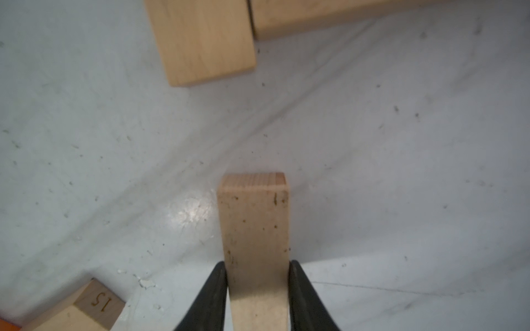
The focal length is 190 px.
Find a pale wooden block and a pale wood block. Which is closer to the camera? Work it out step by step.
Pale wooden block: at (91, 309), depth: about 9.9 cm
Pale wood block: at (252, 197), depth: about 7.2 cm
Depths: 7.2 < 9.9
Closer: pale wood block
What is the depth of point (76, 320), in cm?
9.8
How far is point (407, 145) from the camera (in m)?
0.08
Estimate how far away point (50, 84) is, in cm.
7.4
